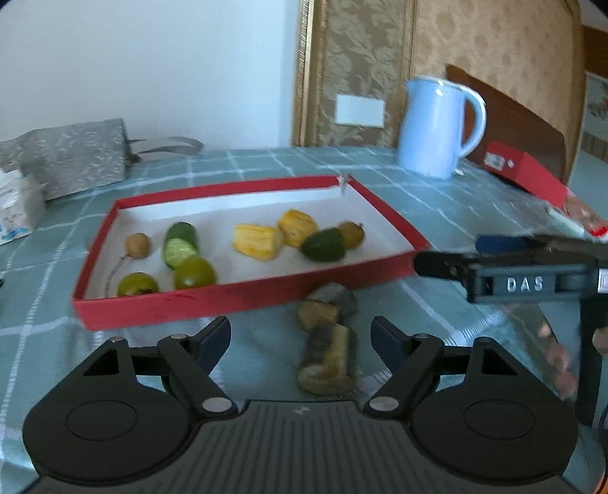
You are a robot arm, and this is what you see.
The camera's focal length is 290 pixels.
Width across the yellow chunk at pixel (258, 242), please.
approximately 3.1 centimeters
I need the actual distance from the red-rimmed box at pixel (212, 208) to the yellow chunk at pixel (258, 242), not the on-screen one.
approximately 11.9 centimeters
Okay, the yellow chunk at pixel (258, 242) versus the light blue kettle at pixel (431, 146): which one's closer to the camera?
the yellow chunk
length the yellow chunk at pixel (258, 242) please
approximately 4.9 centimeters
